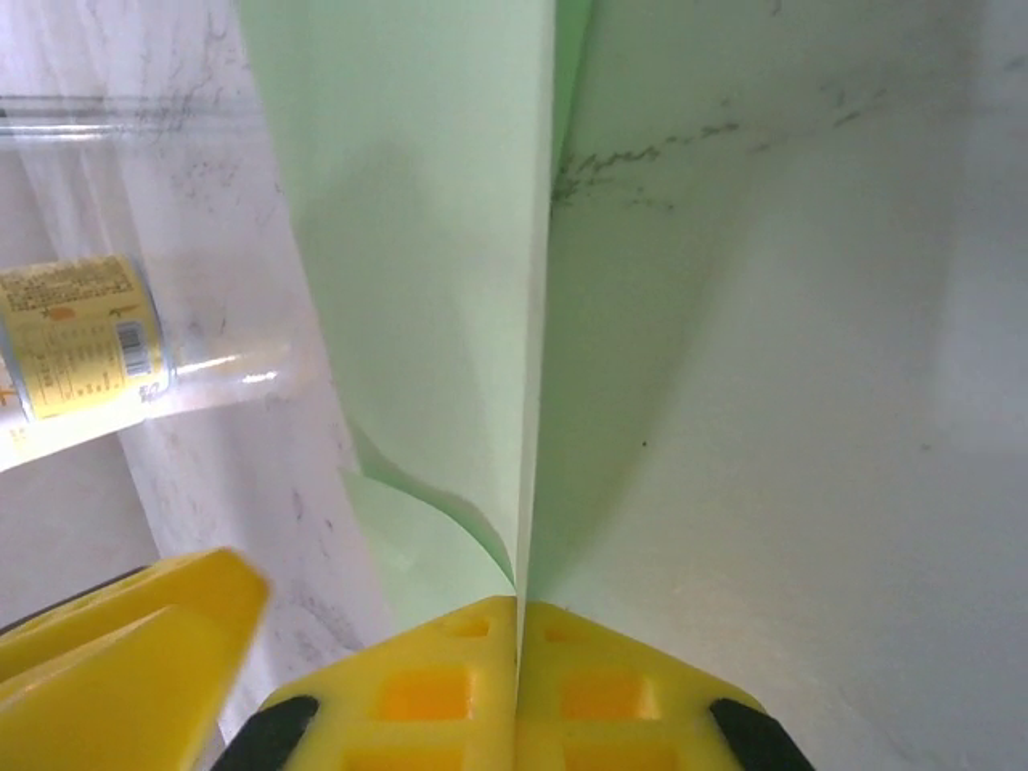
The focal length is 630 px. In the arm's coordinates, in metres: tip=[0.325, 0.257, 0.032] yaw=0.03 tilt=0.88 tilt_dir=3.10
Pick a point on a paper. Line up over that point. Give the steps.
Paper: pixel (420, 241)
Going straight down, the gripper lands at: (601, 585)
Gap right in the image ≈ -0.045 m
Gap up in the image ≈ 0.051 m
Image right, in the arm's axes = (cos(yaw), sin(yaw)) = (cos(0.03), sin(0.03)) = (1.000, 0.030)
Image up, in the arm's axes = (-sin(yaw), cos(yaw)) = (-0.030, 1.000)
Move = gap right × image right + gap up × image up = -0.045 × (1.000, 0.030) + 0.051 × (-0.030, 1.000) = (-0.047, 0.050) m
Target = tip + move = (0.325, 0.257) + (-0.047, 0.050) = (0.278, 0.307) m
Distance to move = √((-0.047)² + 0.050²) = 0.069 m
Lined up before the move (within 0.02 m)? 0.069 ≥ 0.02, so no
